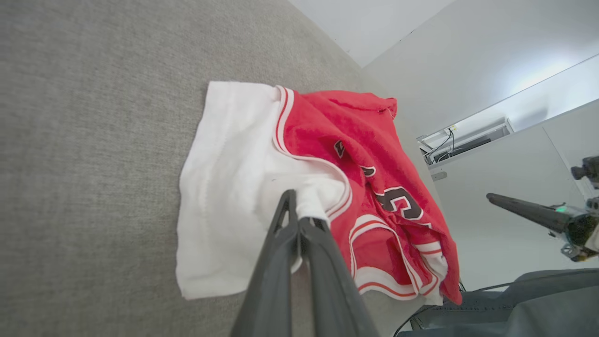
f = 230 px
Point (169, 200) — depth? (in inches) Tell me briefly. About 4.6 in from the camera.
Where along the depth axis is point (135, 285), counting from the camera? (in inches) Tell me briefly. Roughly 4.0 in.
Can you tell how far point (478, 205) is from the camera? (in inches) Tell me briefly. About 40.8 in.
